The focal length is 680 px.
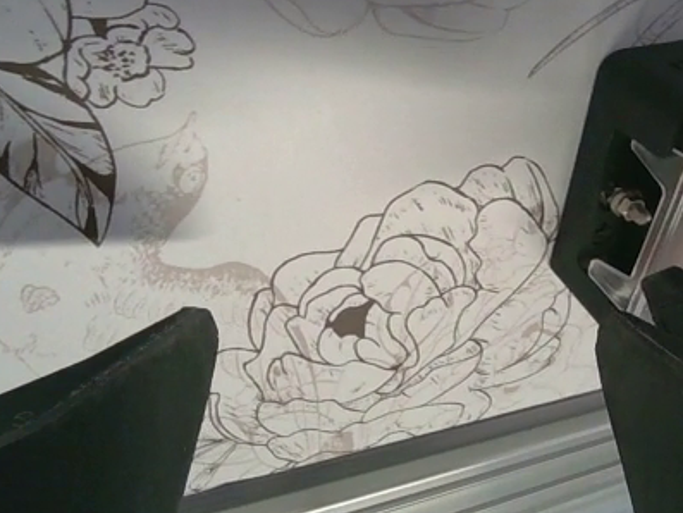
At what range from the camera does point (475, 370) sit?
0.26 meters

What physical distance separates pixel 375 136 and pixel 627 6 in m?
0.08

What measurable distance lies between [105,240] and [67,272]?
12 mm

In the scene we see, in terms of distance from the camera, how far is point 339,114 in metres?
0.16

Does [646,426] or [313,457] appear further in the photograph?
[313,457]

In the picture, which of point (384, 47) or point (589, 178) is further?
point (589, 178)

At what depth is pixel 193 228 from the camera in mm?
168

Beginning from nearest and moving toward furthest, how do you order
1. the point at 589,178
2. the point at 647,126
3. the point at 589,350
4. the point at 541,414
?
the point at 647,126 → the point at 589,178 → the point at 589,350 → the point at 541,414

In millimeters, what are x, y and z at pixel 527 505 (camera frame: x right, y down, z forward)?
(100, 134, 355)

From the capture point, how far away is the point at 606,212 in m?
0.19

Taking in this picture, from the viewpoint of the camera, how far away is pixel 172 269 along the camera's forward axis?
0.571 ft

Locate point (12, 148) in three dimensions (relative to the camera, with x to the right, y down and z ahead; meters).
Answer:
(-0.065, -0.022, 0.141)

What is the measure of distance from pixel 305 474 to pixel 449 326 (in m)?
0.09

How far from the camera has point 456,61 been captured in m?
0.16

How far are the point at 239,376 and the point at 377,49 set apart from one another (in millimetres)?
107

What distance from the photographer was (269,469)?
0.809 ft

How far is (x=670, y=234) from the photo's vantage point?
0.578 ft

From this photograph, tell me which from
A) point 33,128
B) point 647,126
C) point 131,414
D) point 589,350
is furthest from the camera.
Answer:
point 589,350

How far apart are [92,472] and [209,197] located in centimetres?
7.9

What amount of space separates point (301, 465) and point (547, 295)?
0.11 metres

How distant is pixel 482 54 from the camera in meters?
0.17

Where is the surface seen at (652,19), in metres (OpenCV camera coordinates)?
(0.086, -0.066, 0.177)

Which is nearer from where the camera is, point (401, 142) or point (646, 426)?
point (646, 426)
